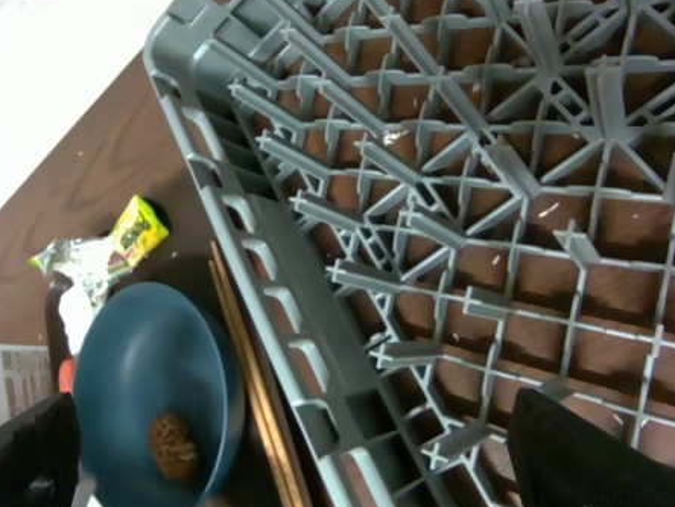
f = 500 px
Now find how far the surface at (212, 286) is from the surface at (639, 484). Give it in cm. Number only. 40.8
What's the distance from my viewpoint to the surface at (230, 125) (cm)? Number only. 41.5
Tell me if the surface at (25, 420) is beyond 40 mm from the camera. Yes.
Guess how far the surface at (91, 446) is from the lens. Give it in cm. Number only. 44.3
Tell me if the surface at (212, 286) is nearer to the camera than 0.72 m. Yes.
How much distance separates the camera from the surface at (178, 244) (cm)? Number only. 47.5
